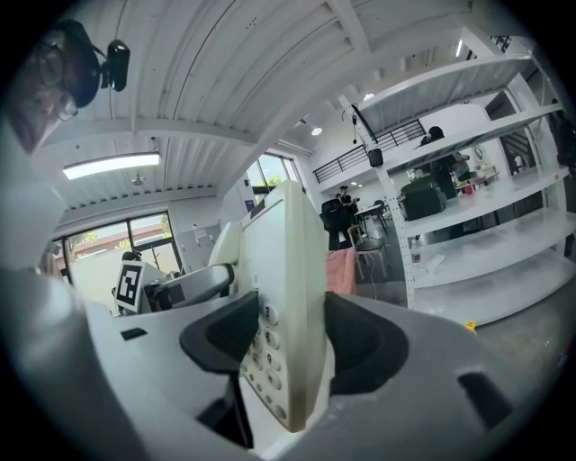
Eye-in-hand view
From the lens, the spot at pixel [324, 137] is about 6.40 m away.
Measured from the camera, the closer of the spot at pixel [374, 177] and the spot at pixel [191, 152] is the spot at pixel [191, 152].
The spot at pixel [239, 214] is farther from the camera than the spot at pixel [366, 255] by 1.41 m.
The distance from the camera to the spot at pixel [355, 150] comes out to 5.79 m.
The z-distance from the camera to the spot at pixel [299, 169] is 6.69 m.
The spot at pixel [299, 169] and the spot at pixel [239, 214] are 4.43 m apart.
